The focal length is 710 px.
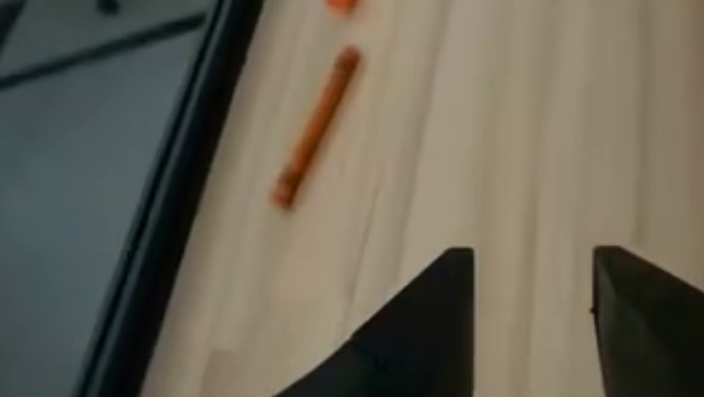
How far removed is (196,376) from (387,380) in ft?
0.881

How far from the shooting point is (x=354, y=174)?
311 millimetres

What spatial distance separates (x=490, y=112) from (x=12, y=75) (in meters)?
2.981

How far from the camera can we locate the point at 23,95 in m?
2.767

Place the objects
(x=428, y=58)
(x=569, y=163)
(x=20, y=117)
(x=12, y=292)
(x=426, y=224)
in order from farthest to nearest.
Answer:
(x=20, y=117) → (x=12, y=292) → (x=428, y=58) → (x=426, y=224) → (x=569, y=163)

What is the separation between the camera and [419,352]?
71mm

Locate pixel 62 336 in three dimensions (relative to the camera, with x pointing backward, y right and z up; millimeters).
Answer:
(-1935, -701, -339)

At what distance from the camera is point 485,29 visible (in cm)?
29.7

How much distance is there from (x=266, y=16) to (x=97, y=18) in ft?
8.164

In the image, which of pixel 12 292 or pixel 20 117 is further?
pixel 20 117

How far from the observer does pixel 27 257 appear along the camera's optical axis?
2.223 metres

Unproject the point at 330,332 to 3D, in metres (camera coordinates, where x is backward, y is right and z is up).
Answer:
(-0.282, -0.007, -0.051)

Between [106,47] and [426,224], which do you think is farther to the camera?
[106,47]

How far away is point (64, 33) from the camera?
279.9 cm

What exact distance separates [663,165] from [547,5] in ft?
0.310

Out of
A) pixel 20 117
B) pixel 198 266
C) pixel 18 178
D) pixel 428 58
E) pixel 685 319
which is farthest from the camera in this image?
pixel 20 117

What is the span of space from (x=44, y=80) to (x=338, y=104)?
2.639 metres

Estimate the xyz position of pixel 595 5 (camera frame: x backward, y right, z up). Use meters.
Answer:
(-0.265, 0.096, 0.076)

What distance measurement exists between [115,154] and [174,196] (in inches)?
75.33

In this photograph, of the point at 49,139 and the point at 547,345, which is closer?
the point at 547,345

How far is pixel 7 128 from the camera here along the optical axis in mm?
2725

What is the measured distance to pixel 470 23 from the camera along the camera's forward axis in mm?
305

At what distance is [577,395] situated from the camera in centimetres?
20.9
